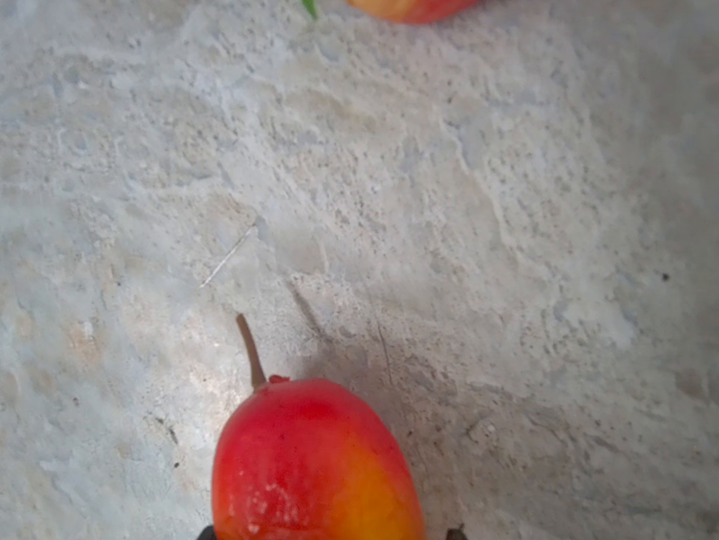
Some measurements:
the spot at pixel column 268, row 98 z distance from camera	0.12 m
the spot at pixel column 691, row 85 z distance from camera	0.11 m
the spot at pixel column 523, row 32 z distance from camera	0.11 m
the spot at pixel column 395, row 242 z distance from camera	0.12 m
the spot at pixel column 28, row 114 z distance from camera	0.14 m
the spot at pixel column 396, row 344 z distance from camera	0.12 m
